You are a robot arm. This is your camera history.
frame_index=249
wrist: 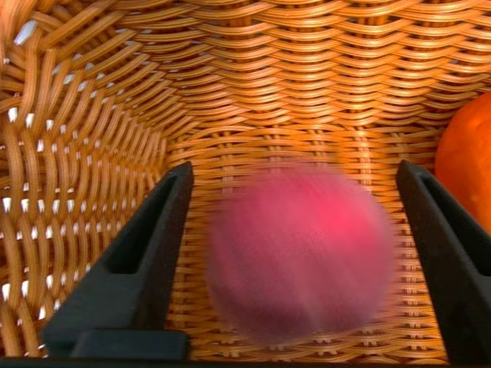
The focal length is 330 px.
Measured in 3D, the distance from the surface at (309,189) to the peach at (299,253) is 2 centimetres.
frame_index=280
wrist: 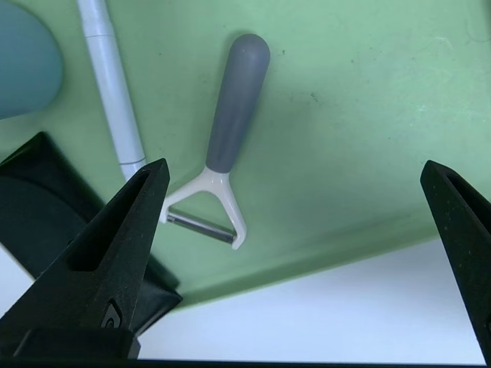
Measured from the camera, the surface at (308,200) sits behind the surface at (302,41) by 3 centimetres.
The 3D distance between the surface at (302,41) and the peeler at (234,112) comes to 6 centimetres.
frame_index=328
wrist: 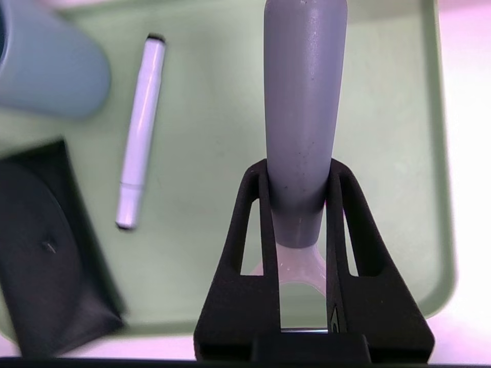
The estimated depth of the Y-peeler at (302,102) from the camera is 10 centimetres.
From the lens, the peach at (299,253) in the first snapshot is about 11 centimetres away.
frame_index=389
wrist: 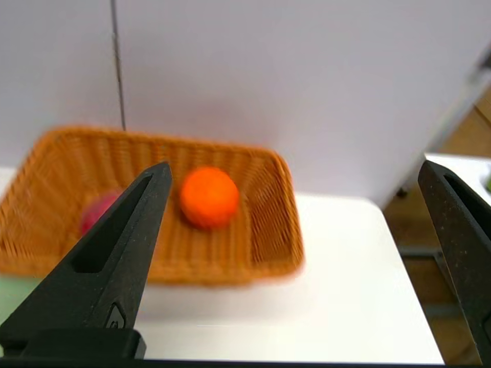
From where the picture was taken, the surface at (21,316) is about 7 centimetres away.
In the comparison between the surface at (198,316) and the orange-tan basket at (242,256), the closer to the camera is the surface at (198,316).
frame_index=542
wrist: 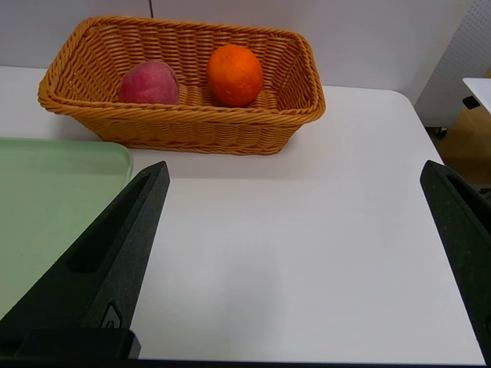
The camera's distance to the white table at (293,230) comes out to 35 centimetres.
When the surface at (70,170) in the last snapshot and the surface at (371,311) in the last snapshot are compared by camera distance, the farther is the surface at (70,170) in the last snapshot.
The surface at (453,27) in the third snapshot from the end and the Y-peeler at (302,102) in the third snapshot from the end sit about 22 centimetres from each other.
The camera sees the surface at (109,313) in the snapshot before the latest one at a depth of 8 centimetres.
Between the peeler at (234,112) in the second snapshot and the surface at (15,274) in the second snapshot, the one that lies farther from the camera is the surface at (15,274) in the second snapshot.
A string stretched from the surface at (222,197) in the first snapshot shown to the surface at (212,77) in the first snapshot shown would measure 6 centimetres.
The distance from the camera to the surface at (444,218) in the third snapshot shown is 24 centimetres.
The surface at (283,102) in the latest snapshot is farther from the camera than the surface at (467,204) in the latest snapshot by 36 centimetres.
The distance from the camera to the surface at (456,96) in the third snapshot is 24 centimetres.
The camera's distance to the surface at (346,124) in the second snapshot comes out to 21 centimetres.
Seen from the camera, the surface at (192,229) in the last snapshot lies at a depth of 35 centimetres.
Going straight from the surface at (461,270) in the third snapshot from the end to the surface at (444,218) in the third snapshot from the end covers 4 centimetres.
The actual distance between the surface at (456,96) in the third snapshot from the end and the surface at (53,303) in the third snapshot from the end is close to 34 centimetres.
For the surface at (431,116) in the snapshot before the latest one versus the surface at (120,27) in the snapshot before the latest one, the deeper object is the surface at (431,116) in the snapshot before the latest one.
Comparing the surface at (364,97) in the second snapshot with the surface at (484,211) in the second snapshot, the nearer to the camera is the surface at (484,211) in the second snapshot.
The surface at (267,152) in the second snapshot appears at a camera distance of 23 centimetres.
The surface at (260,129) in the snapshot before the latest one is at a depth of 44 centimetres.
